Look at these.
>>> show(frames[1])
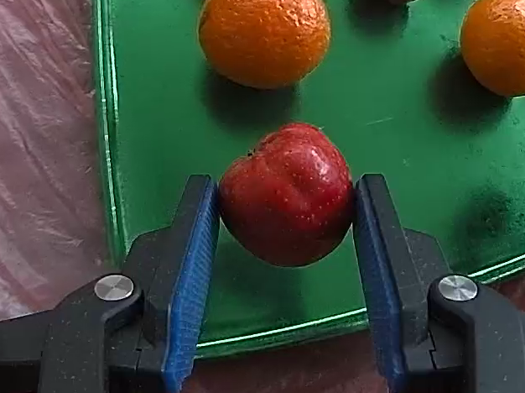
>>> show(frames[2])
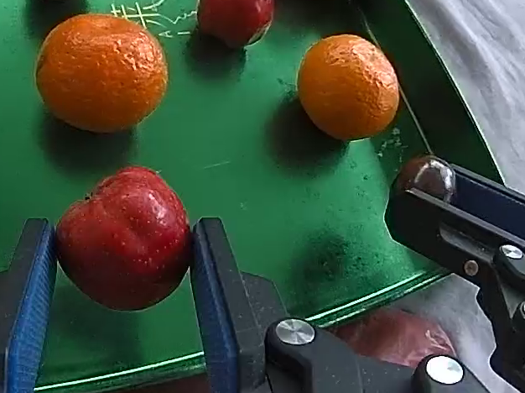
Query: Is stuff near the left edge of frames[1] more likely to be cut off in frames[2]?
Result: yes
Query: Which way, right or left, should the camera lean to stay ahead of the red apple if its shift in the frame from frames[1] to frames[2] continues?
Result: left
